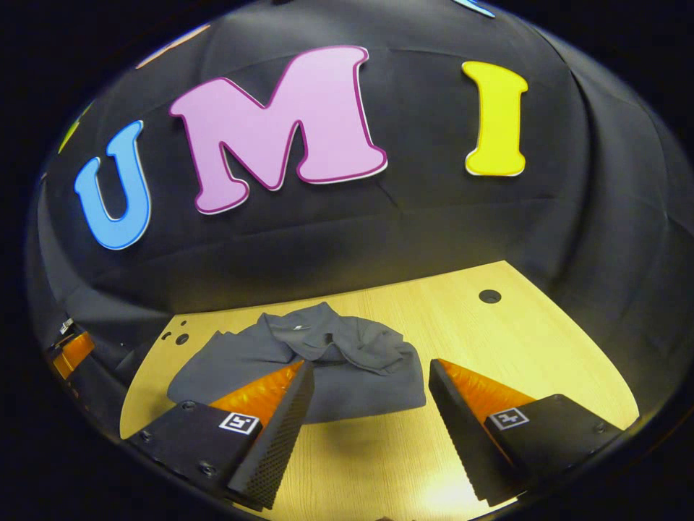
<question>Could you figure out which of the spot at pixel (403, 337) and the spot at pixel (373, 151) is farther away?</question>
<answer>spot at pixel (403, 337)</answer>
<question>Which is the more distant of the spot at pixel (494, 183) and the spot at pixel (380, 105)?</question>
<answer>spot at pixel (494, 183)</answer>
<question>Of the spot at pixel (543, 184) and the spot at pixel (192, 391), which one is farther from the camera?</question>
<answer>spot at pixel (543, 184)</answer>
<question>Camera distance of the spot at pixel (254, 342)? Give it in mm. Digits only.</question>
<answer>462</answer>
